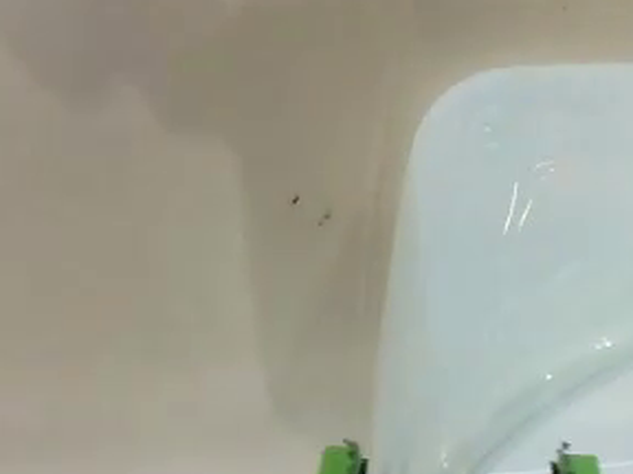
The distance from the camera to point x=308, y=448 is 226 mm.
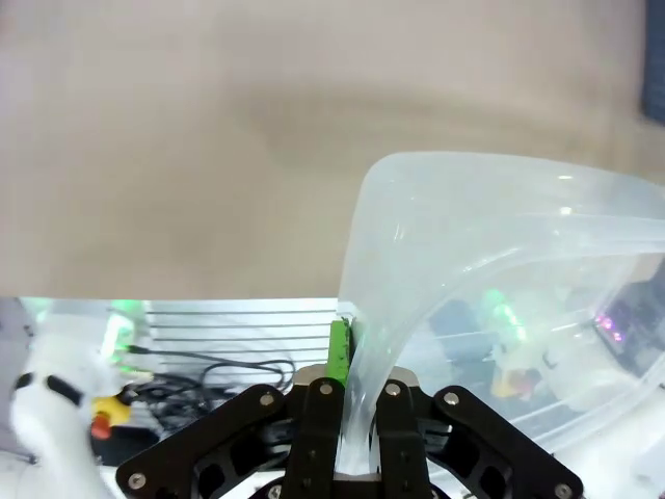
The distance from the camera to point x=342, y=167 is 333 mm.
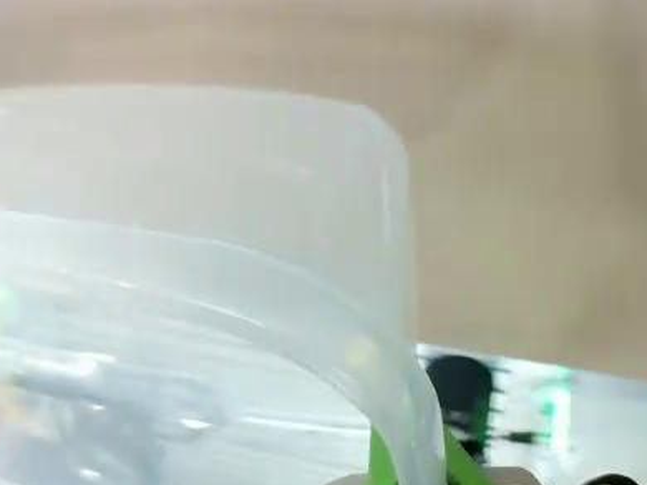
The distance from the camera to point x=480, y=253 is 346 mm.
